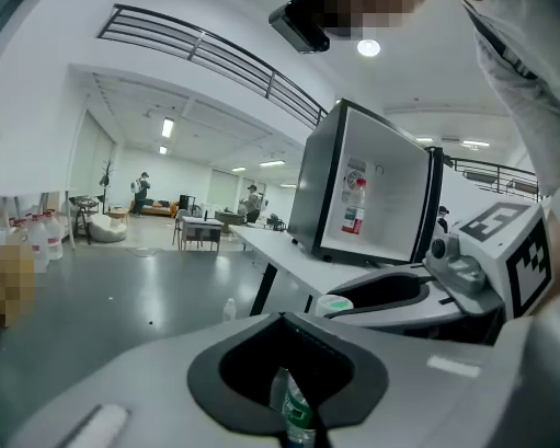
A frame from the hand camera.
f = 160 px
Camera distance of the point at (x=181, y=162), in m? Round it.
That's 6.19 m.
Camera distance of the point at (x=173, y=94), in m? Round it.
That's 2.24 m.
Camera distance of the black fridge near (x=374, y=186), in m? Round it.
That's 0.68 m.
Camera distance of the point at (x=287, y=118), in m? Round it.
That's 3.07 m.
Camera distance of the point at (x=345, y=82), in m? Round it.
That's 4.06 m.
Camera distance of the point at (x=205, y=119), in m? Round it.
That's 3.14 m.
